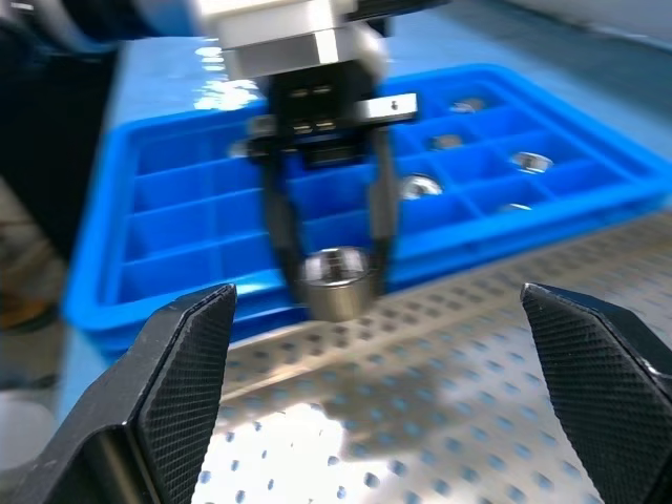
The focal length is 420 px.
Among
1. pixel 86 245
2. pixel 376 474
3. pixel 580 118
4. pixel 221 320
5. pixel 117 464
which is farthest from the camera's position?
pixel 580 118

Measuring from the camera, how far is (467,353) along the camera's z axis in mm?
218

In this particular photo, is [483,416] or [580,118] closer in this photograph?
[483,416]

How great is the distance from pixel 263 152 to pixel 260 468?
143mm

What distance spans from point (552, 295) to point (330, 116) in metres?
0.129

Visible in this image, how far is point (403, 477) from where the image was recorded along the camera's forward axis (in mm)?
181

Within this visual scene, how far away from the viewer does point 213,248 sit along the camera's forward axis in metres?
0.243

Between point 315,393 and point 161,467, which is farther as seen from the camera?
point 315,393

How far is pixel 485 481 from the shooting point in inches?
7.03

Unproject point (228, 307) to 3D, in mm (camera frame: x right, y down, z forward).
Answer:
(-25, 12, 97)

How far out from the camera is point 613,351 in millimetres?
70

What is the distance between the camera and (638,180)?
24.0 cm

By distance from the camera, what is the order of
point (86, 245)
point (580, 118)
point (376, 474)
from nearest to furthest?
point (376, 474) → point (86, 245) → point (580, 118)

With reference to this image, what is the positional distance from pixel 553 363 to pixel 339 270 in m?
0.101

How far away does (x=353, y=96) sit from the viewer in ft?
0.602

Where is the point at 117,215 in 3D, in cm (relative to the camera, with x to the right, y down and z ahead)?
(-13.8, -2.6, 25.8)

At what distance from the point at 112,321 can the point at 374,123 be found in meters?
0.151

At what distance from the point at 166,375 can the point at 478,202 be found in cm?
24.7

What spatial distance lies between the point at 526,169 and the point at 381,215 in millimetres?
172

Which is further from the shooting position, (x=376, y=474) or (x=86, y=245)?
(x=86, y=245)

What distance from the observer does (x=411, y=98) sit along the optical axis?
0.620 feet

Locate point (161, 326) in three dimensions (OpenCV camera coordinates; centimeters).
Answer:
(-3.1, 1.3, 7.4)

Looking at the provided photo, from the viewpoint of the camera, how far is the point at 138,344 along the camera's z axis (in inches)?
2.73
